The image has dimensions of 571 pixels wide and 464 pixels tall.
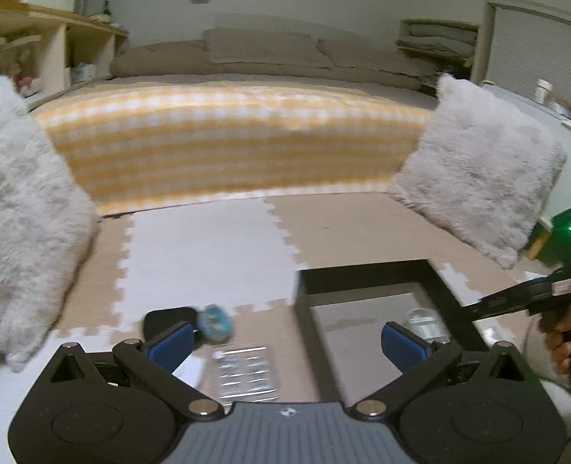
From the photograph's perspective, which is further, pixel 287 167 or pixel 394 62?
pixel 394 62

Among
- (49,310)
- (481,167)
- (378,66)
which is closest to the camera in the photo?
(49,310)

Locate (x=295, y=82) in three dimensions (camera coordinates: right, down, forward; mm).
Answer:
(52, -821, 1398)

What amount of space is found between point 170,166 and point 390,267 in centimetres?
42.4

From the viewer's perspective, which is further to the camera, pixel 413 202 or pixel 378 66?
pixel 378 66

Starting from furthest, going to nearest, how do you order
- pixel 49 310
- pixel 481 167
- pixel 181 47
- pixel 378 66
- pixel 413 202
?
pixel 378 66, pixel 181 47, pixel 413 202, pixel 481 167, pixel 49 310

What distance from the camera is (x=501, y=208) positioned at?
475 millimetres

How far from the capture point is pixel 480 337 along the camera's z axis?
259mm

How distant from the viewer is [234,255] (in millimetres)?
451

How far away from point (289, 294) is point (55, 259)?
343 millimetres

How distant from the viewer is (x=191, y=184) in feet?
1.810

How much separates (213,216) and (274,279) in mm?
202

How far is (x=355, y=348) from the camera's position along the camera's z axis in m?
0.320

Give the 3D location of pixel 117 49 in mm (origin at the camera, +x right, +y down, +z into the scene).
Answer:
(-979, -1104, 1194)

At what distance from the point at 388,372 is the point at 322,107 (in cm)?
47.5

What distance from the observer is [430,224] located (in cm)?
59.9

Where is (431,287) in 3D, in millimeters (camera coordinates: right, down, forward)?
(208, 75, 360)

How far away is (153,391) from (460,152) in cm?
65.9

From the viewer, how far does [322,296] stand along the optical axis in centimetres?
36.6

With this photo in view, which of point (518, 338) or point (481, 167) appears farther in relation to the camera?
point (481, 167)

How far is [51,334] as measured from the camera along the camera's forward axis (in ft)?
0.893

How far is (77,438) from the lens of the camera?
1.39 inches

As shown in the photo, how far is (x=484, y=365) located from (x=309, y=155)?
1.806ft
